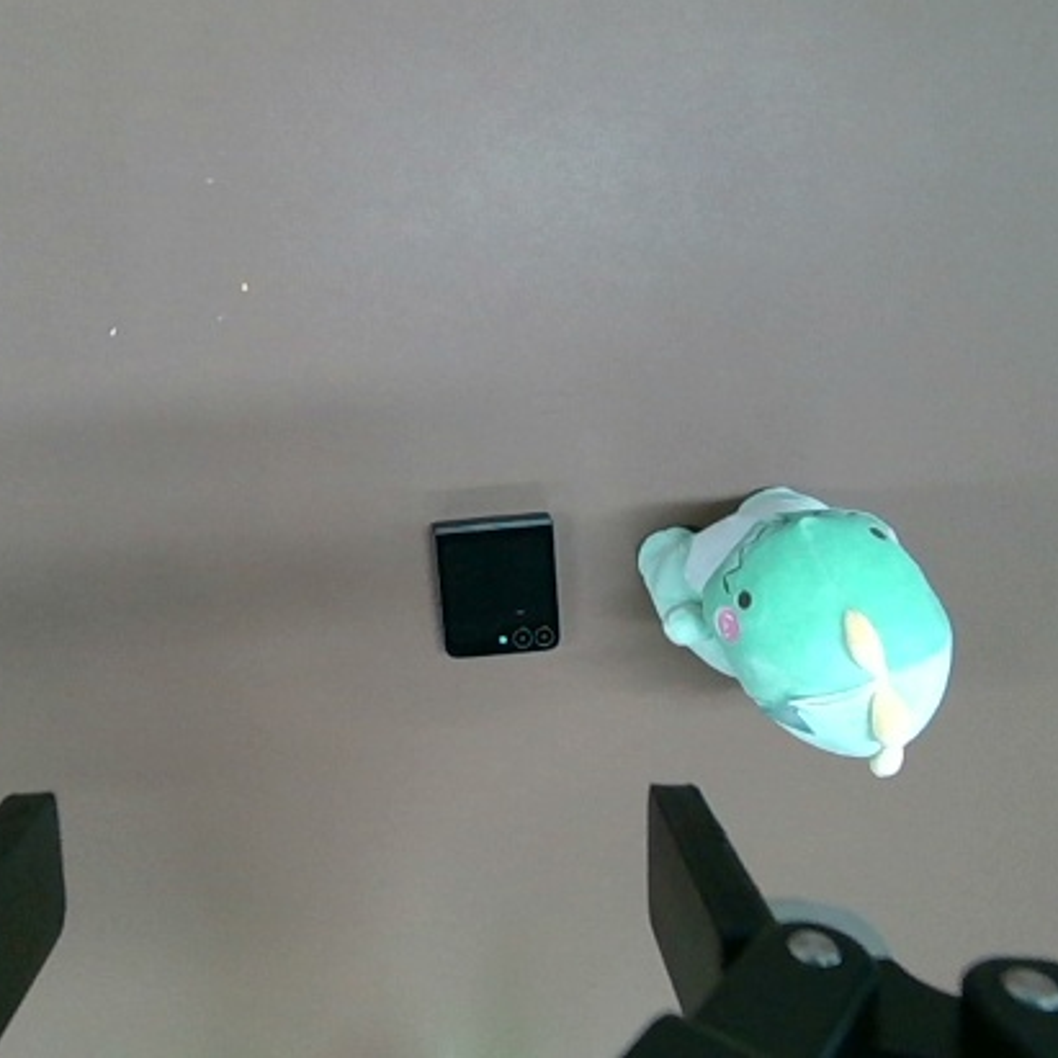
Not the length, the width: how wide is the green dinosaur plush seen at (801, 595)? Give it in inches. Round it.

approx. 4 in

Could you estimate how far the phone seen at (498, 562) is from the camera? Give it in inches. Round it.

approx. 23 in

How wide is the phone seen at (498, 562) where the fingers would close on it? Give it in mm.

approx. 71 mm

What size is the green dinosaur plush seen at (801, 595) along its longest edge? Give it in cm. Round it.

approx. 14 cm

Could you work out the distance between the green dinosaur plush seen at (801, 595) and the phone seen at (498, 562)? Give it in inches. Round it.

approx. 8 in

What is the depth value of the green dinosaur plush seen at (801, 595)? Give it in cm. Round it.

approx. 43 cm

